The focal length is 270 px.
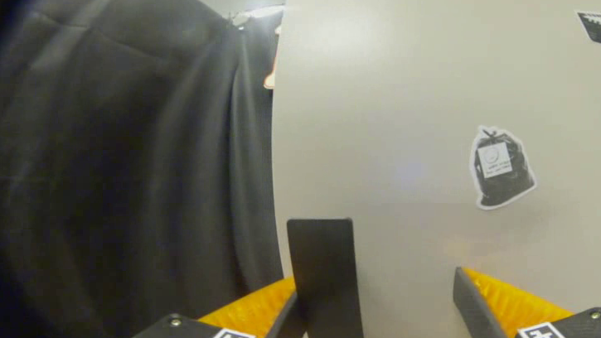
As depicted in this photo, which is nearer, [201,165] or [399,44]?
[399,44]

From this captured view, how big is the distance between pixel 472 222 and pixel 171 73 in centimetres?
94.0

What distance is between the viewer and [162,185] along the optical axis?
76.2cm

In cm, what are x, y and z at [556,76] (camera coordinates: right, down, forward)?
(16.6, -7.6, 11.2)

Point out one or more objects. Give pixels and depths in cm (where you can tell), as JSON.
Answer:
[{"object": "cabinet door", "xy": [472, 108], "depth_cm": 13.7}, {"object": "small dark square", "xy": [598, 28]}, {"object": "dark flat handle", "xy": [328, 302]}]

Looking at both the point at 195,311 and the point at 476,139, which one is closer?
the point at 476,139

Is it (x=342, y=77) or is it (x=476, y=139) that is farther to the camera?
(x=342, y=77)

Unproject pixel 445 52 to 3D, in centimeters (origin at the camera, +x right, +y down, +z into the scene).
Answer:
(8.9, -9.0, 14.4)

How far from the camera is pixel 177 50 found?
31.21 inches

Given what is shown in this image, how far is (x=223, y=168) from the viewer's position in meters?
0.948

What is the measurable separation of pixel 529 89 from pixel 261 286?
3.146ft

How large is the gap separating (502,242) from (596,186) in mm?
86

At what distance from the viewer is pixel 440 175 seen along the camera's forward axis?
142 mm

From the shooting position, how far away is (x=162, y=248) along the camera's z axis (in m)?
0.721

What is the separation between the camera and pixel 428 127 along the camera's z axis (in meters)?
0.146

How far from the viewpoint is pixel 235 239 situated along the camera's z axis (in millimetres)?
927

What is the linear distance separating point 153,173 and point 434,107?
2.636 feet

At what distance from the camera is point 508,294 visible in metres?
0.084
